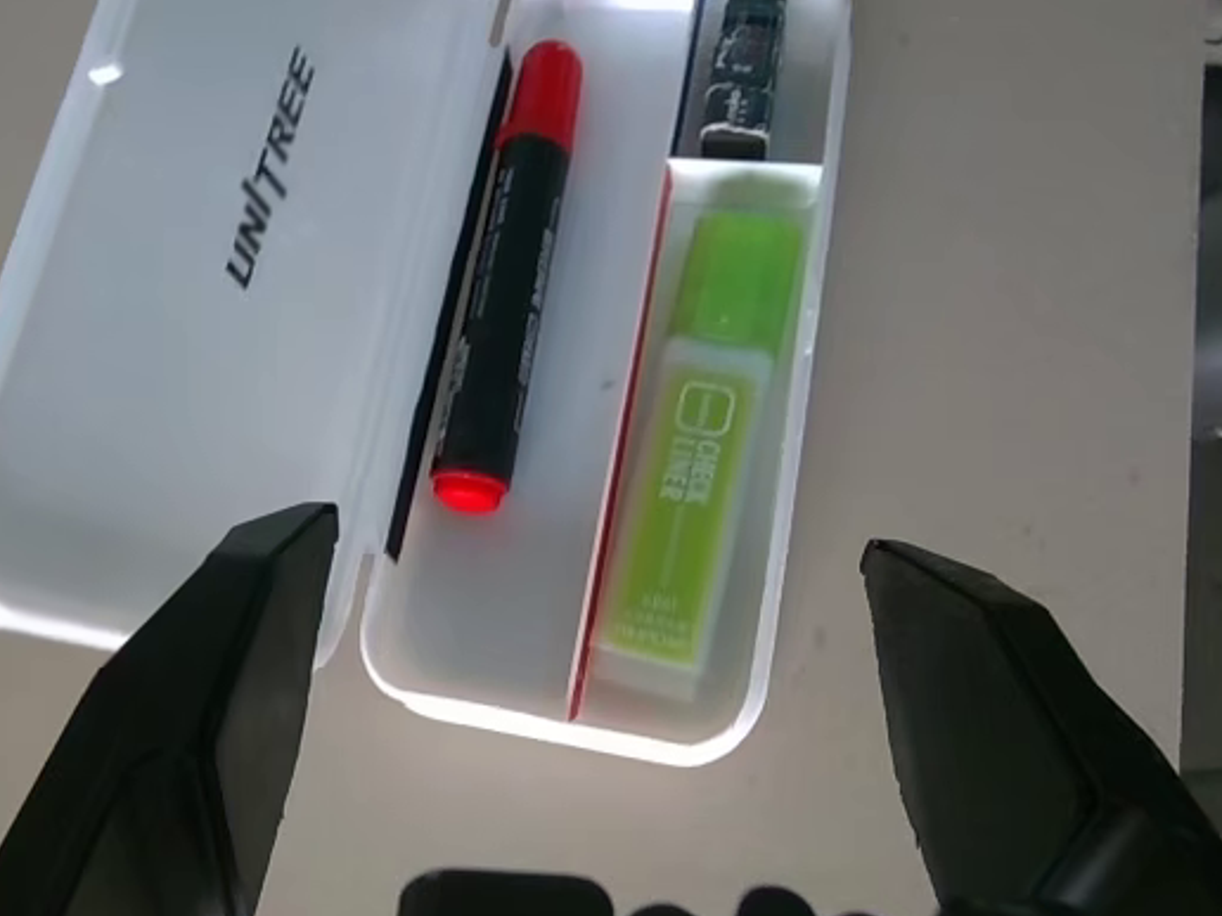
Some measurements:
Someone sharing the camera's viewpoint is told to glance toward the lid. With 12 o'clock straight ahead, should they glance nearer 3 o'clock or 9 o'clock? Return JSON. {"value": "9 o'clock"}
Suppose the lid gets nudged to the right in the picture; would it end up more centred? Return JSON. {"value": "yes"}
